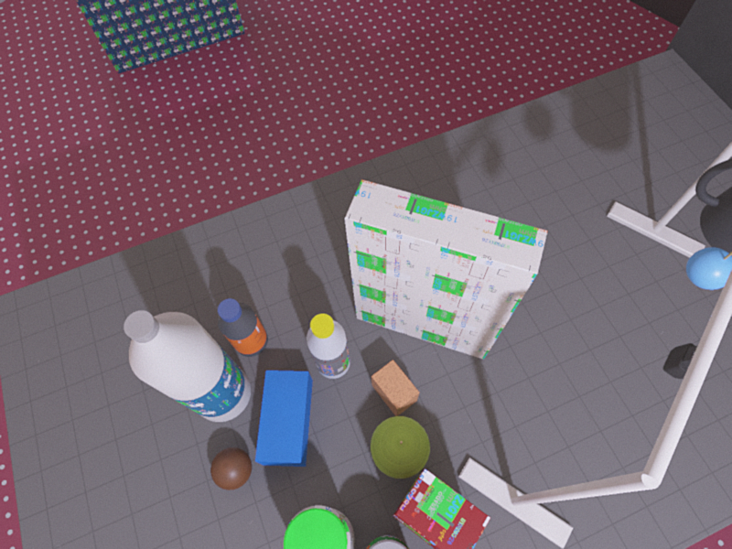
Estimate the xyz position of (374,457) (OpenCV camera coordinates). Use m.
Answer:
(0.012, 0.249, 0.717)

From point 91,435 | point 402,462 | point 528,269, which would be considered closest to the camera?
point 528,269

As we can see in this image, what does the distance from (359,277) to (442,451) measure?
28.8 centimetres

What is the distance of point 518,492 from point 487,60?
2.09 metres

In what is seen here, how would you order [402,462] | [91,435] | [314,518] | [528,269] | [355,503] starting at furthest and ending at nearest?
[91,435], [355,503], [402,462], [314,518], [528,269]

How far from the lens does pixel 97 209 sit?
2.07m

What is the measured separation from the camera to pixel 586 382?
80.6 cm

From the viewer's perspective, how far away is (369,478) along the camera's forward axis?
755 mm

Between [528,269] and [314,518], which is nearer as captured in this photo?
[528,269]

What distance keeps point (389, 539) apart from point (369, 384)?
23.2 cm

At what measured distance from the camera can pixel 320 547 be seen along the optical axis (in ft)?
2.00

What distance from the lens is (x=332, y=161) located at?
214.3 cm

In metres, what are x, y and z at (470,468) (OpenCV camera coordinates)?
(0.149, 0.275, 0.746)

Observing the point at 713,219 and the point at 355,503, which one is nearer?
the point at 713,219

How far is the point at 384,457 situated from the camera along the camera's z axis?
27.64 inches

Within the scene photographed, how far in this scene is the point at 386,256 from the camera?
625 mm

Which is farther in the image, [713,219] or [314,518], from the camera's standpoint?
[314,518]

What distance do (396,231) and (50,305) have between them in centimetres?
65.5

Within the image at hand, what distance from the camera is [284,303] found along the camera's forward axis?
875mm

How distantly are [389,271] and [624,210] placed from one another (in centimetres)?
51.0

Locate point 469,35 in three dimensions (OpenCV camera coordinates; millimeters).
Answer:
(481, -1107, 2431)

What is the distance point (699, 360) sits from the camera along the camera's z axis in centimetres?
39.0

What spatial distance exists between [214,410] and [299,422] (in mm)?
118
